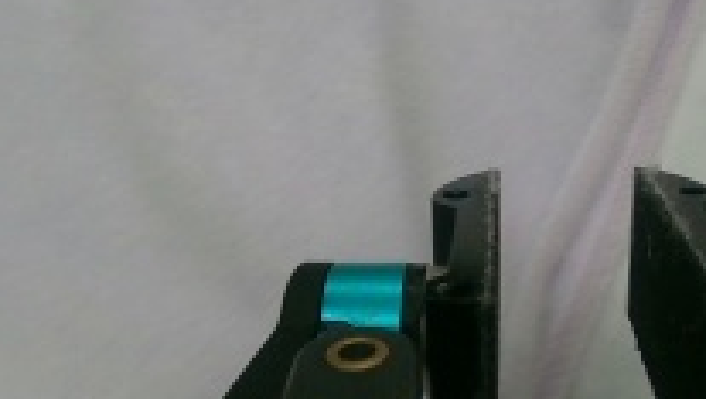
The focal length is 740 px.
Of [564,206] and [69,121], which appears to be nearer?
[564,206]

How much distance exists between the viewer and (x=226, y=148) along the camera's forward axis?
0.599ft

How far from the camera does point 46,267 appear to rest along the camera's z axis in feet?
0.583

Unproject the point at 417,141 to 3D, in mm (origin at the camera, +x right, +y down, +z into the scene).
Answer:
(15, -13, 165)

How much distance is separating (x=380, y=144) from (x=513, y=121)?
0.099 ft

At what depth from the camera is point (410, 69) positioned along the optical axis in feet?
0.587

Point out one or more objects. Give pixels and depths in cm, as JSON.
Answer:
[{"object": "towel", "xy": [110, 56], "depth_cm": 22.0}]

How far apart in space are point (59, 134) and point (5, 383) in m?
0.069

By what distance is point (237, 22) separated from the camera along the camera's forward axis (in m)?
0.212

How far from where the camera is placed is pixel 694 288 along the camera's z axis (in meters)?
0.074

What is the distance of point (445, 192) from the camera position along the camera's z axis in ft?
0.312

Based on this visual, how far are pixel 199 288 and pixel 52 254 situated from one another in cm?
4.0

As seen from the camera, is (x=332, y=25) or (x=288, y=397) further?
(x=332, y=25)

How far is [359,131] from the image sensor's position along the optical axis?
172 millimetres

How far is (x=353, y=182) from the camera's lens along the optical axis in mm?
163

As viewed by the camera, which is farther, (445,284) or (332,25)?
(332,25)

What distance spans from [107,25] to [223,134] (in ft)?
0.225

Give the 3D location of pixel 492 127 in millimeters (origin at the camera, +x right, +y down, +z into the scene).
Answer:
(31, -16, 160)
